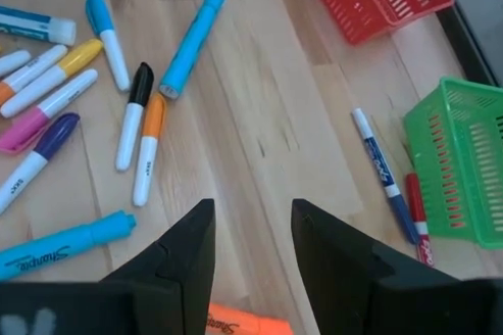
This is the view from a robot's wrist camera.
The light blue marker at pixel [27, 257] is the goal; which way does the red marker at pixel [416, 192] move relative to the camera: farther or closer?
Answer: Closer.
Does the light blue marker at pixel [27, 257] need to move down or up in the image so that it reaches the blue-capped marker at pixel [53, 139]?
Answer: Up.
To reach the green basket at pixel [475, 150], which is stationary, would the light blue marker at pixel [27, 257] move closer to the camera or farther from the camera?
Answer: Farther.
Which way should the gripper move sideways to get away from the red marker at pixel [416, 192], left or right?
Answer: Left.
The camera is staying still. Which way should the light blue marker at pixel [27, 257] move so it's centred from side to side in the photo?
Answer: Right.
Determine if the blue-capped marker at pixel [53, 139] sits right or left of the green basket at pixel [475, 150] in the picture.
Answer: Left.
